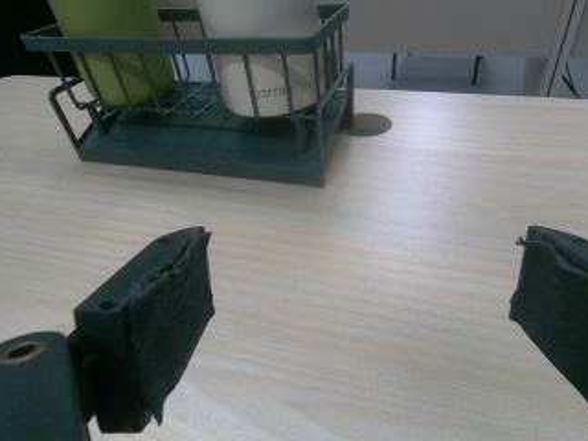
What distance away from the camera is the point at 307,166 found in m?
0.292

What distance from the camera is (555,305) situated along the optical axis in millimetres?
80

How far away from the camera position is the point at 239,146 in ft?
1.045

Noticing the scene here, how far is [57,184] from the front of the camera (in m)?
0.341

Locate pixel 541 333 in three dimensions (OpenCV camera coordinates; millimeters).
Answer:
(56, 25, 85)

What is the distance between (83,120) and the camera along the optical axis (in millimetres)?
446

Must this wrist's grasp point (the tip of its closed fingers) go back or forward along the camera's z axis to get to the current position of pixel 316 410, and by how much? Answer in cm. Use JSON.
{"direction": "forward", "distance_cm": 5.6}

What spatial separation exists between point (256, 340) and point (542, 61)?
1574mm

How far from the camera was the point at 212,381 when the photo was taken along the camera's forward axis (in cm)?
18.5

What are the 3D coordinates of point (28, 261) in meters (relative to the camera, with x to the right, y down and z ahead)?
(-0.169, 0.026, 0.268)

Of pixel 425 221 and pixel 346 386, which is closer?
pixel 346 386

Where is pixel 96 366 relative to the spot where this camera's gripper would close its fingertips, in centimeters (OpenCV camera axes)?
(-5.0, 1.7, -4.5)

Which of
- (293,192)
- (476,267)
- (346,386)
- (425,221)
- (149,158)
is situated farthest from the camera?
(149,158)

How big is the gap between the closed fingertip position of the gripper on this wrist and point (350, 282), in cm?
11.3

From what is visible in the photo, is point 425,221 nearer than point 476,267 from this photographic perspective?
No

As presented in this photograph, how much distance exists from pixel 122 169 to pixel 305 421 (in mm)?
269

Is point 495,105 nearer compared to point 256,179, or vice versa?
point 256,179

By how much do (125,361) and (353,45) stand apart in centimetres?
162.5

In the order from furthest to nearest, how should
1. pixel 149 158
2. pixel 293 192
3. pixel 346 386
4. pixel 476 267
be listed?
pixel 149 158 → pixel 293 192 → pixel 476 267 → pixel 346 386

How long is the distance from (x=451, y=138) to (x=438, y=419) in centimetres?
24.3

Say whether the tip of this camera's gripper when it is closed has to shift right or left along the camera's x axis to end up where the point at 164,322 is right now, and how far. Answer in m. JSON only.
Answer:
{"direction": "left", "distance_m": 0.042}

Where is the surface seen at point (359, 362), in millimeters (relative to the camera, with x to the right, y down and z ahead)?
(30, 65, 182)

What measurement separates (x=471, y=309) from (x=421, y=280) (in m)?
0.030

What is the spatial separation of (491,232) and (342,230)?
92 mm

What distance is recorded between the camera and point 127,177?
1.108 feet

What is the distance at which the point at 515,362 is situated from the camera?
171 mm

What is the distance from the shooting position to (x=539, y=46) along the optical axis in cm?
126.6
